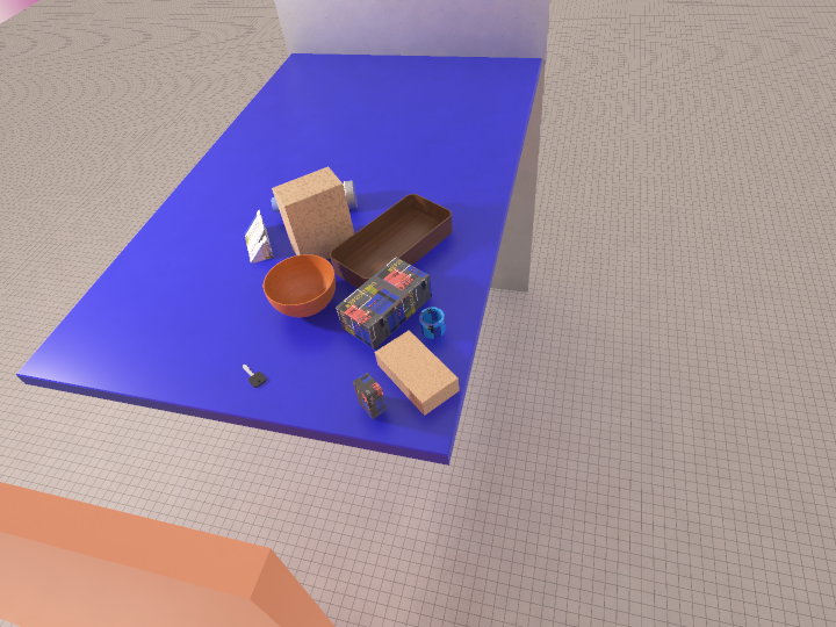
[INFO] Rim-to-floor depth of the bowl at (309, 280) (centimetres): 5.9
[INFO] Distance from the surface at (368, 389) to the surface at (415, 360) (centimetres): 9.0
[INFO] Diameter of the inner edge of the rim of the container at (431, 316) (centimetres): 3.1
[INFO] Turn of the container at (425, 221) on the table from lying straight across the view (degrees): 48
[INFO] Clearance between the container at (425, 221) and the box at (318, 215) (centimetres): 0.8
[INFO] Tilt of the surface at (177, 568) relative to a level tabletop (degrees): 0
